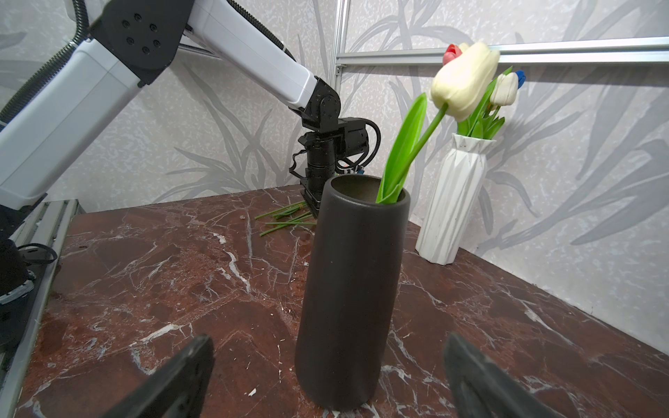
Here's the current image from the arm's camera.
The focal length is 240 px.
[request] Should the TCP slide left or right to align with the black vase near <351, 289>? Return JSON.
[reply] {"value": "right"}
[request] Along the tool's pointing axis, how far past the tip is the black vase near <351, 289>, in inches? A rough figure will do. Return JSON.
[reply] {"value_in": 3}
